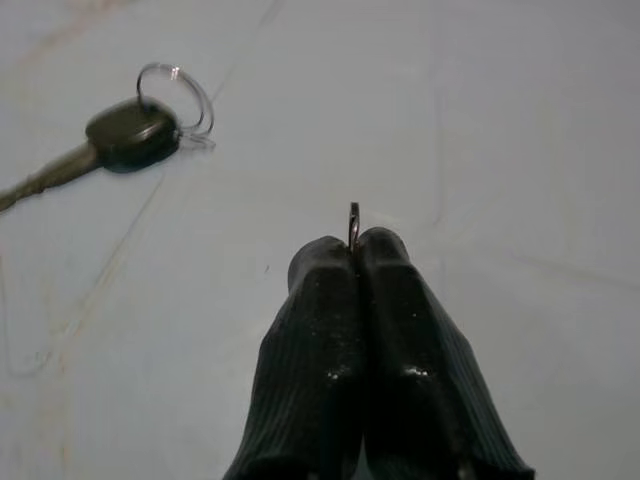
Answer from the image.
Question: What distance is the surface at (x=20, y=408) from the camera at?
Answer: Estimated at 9.9 centimeters.

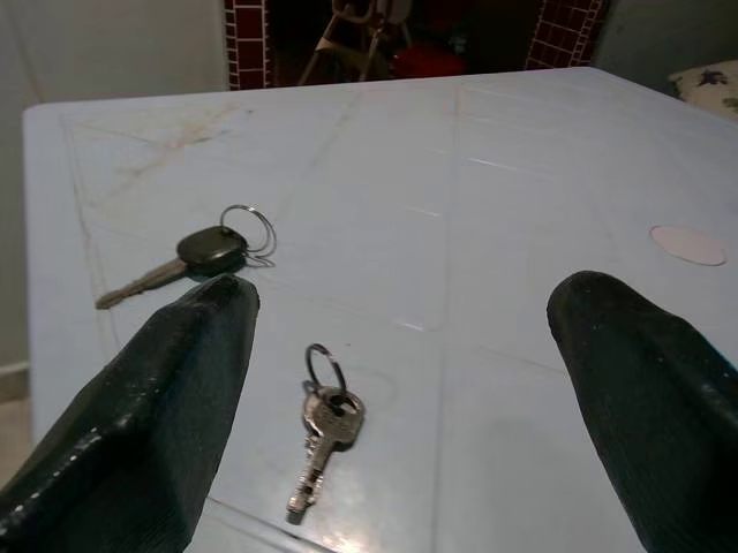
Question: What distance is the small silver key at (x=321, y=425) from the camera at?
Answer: Estimated at 17.9 centimeters.

